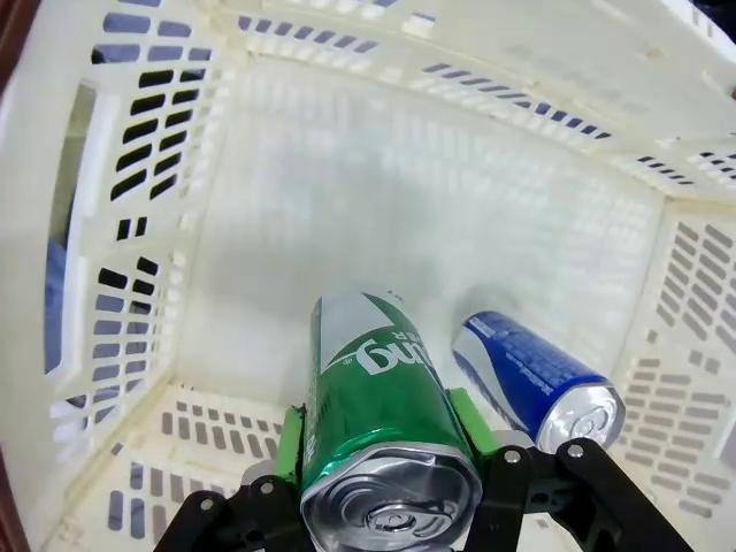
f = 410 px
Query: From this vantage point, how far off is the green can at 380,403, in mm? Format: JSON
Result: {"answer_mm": 109}
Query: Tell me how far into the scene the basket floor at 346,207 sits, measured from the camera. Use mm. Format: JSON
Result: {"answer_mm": 263}
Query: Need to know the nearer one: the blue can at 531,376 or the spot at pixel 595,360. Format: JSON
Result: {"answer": "blue can at 531,376"}
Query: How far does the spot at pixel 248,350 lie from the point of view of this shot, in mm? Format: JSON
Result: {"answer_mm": 278}
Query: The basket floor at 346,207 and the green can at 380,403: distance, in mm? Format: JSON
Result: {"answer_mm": 178}
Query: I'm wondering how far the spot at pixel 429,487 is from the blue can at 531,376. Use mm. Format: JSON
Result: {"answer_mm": 117}
